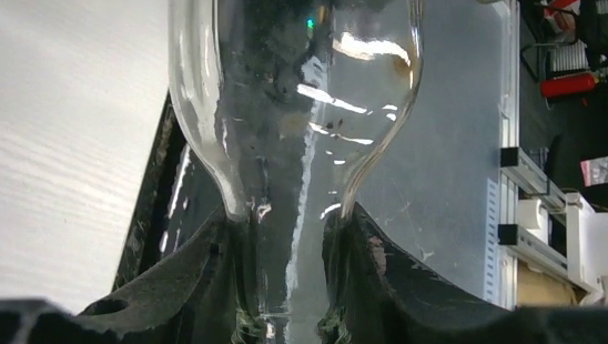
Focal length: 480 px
> Estimate depth: the point at (x=493, y=327). [m] Round it. Format: JSON
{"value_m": 0.04}
> Which of the point at (x=82, y=151) and the point at (x=403, y=78) is at the front, depth-wise? Format: JSON
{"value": "point at (x=403, y=78)"}
> Which lies at a shorter distance from the camera: the point at (x=448, y=221) or the point at (x=566, y=162)? Format: JSON
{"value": "point at (x=448, y=221)"}
> Please identify which of the point at (x=138, y=183) and the point at (x=29, y=118) is nearest the camera. Format: JSON
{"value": "point at (x=29, y=118)"}
> Please compute the straight-line distance between the point at (x=29, y=118) and the point at (x=82, y=151). [m] Round it. Format: JSON
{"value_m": 0.03}
> Estimate the distance that separates the point at (x=403, y=78) and the point at (x=138, y=183). [m] Round it. Format: JSON
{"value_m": 0.20}
